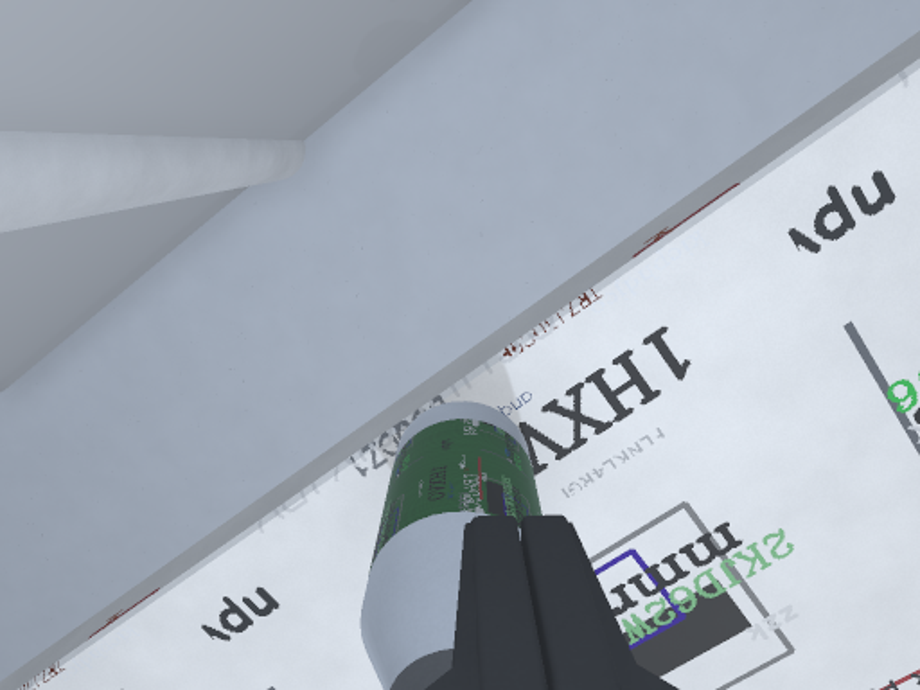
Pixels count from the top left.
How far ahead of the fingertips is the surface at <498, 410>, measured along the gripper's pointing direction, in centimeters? 11.4 centimeters
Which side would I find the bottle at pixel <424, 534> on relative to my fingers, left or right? left
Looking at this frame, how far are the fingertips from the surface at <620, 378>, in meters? 0.122 meters
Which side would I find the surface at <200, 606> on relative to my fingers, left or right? left
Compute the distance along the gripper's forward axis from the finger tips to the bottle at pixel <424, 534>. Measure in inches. 1.5 inches
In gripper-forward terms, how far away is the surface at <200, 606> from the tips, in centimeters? 11.8 centimeters
